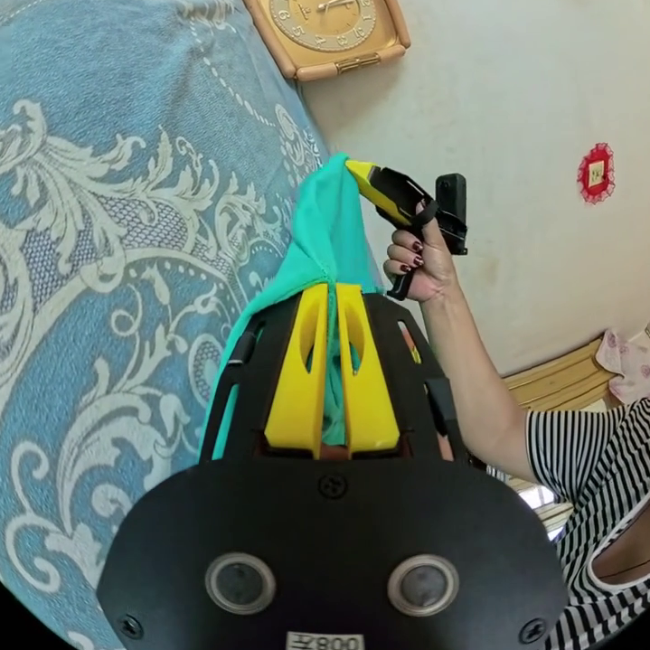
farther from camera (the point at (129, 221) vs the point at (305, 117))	point at (305, 117)
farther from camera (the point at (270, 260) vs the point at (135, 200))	point at (270, 260)
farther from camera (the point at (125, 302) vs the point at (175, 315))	point at (175, 315)
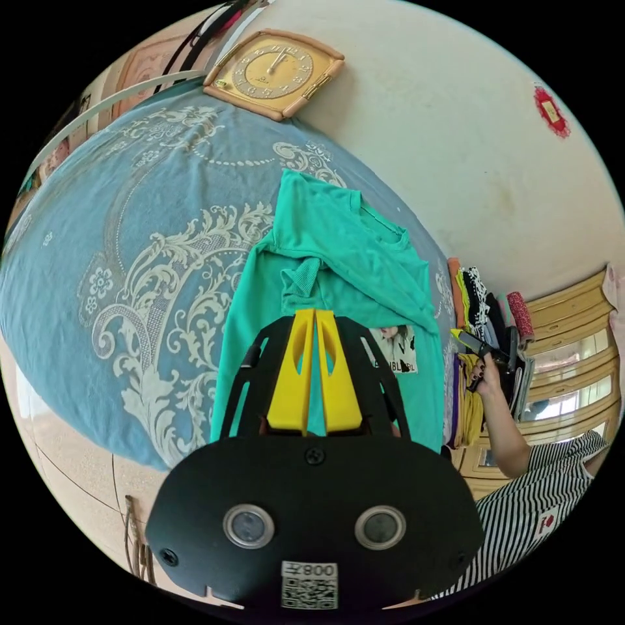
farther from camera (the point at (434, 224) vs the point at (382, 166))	point at (434, 224)
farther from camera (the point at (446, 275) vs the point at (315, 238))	point at (446, 275)
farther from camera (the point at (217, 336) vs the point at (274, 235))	point at (274, 235)
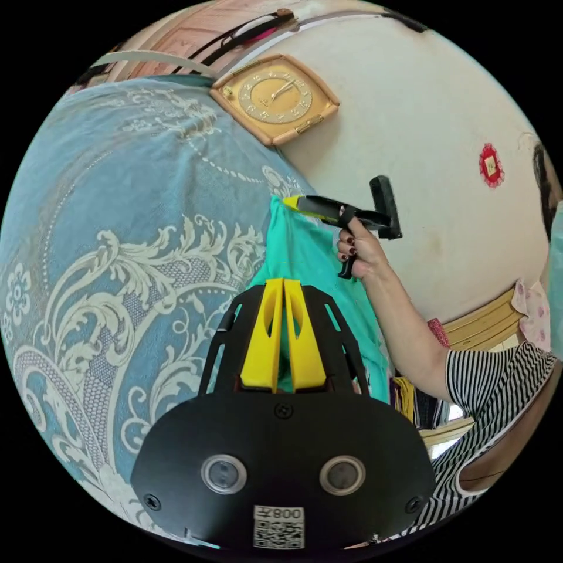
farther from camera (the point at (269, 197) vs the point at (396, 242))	point at (396, 242)
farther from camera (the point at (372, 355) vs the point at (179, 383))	point at (372, 355)
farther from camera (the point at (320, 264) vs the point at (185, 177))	point at (320, 264)
